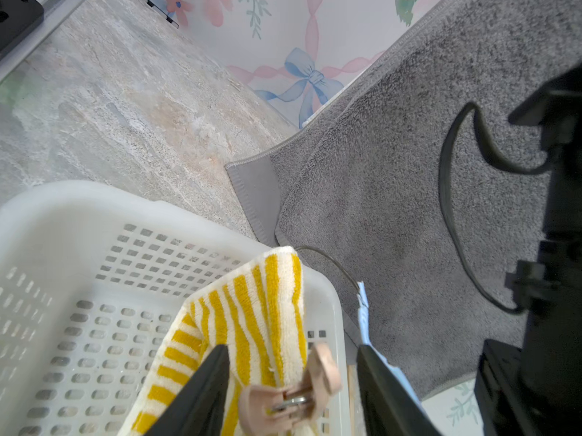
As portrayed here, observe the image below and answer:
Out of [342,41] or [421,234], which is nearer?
[421,234]

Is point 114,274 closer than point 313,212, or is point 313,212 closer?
point 114,274

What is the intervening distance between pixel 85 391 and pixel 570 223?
0.296m

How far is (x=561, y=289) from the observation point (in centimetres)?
7.9

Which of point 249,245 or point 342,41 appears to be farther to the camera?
point 342,41

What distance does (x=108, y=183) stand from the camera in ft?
0.818

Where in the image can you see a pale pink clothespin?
(291, 392)

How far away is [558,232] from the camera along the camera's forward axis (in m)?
0.083

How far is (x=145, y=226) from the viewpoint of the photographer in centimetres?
16.8

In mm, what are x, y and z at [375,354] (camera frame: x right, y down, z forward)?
(31, 46, 87)

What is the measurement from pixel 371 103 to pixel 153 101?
26.8 centimetres

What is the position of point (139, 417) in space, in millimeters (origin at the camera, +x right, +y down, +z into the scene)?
(-95, 117, 156)

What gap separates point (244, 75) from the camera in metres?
0.520

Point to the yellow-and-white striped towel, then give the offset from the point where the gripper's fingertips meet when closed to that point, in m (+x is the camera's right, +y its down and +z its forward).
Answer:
(261, 302), offset (-0.020, -0.004, 0.050)

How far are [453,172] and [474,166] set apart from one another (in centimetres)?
1.9

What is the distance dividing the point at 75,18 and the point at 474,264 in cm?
53.6

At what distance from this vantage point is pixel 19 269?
4.93 inches

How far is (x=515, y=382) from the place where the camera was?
9.3 cm

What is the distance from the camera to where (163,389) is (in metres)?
0.169
